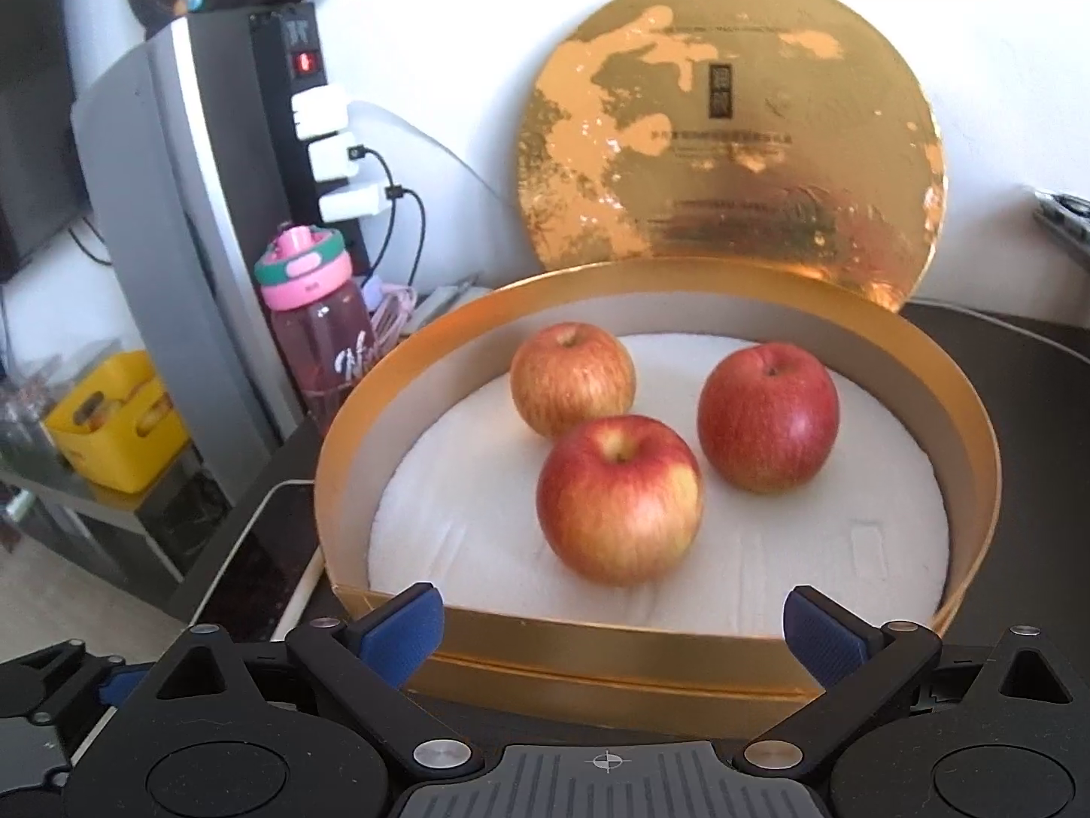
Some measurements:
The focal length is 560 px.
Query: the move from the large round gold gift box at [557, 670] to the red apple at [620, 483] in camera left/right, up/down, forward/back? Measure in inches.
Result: 1.0 right / 2.8 up / 1.3 forward
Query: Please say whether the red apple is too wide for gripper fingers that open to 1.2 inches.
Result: yes
